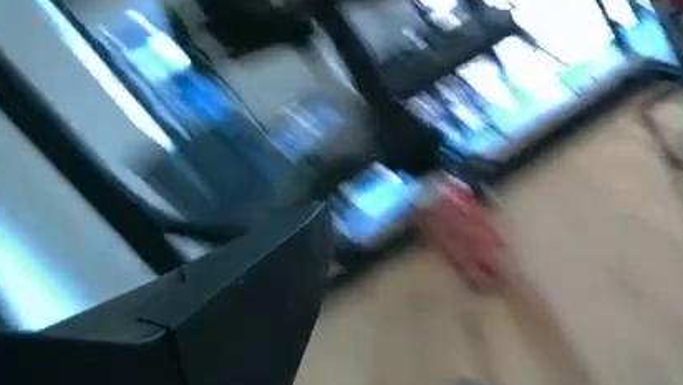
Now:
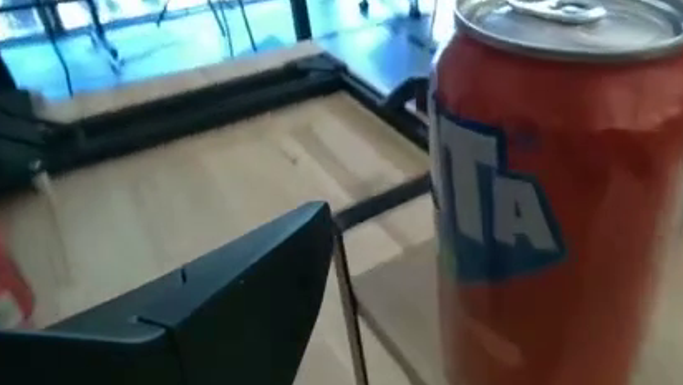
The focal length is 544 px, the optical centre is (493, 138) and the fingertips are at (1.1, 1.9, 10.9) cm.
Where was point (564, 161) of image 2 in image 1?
out of view
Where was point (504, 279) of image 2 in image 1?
out of view
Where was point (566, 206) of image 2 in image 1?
out of view
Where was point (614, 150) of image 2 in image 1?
out of view
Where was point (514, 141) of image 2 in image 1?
out of view
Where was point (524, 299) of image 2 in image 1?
out of view
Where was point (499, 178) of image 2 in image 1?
[680, 16]
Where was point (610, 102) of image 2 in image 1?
out of view
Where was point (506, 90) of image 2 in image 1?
out of view
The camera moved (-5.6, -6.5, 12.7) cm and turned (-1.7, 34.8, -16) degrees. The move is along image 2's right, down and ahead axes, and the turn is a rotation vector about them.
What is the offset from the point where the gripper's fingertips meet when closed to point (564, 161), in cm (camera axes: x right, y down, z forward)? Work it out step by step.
Match in image 1: out of view, so can't triangulate
Estimated depth ≈ 10.6 cm
Right of the camera = (x − centre x) × depth / focal length = (564 − 493) × 10.6 / 544 = 1.4 cm
Down from the camera = (y − centre y) × depth / focal length = (161 − 138) × 10.6 / 544 = 0.4 cm
Offset = (right, down, depth) − fingertips = (1.4, 0.4, 10.6) − (1.1, 1.9, 10.9) = (0.3, -1.5, -0.3) cm
Between the fingers? maybe
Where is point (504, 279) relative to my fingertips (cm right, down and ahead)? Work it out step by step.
Match in image 1: out of view, so can't triangulate
Estimated depth ≈ 12.8 cm
Right of the camera = (x − centre x) × depth / focal length = (504 − 493) × 12.8 / 544 = 0.3 cm
Down from the camera = (y − centre y) × depth / focal length = (279 − 138) × 12.8 / 544 = 3.3 cm
Offset = (right, down, depth) − fingertips = (0.3, 3.3, 12.8) − (1.1, 1.9, 10.9) = (-0.8, 1.4, 1.9) cm
Between the fingers? no
